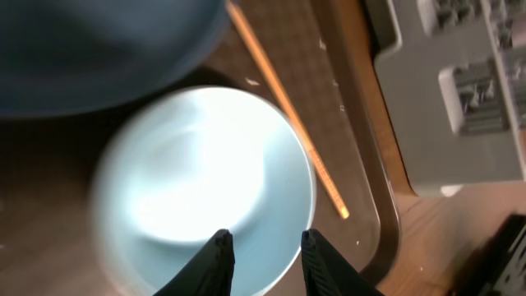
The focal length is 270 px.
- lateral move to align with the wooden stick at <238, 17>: 2 cm left
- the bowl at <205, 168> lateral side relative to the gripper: left
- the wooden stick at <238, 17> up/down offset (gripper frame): 7 cm up
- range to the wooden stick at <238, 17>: 21 cm
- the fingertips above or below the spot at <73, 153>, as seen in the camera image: below
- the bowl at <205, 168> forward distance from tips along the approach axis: 9 cm
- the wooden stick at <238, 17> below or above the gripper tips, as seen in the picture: above
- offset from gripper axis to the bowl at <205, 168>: 4 cm left; 2 cm down
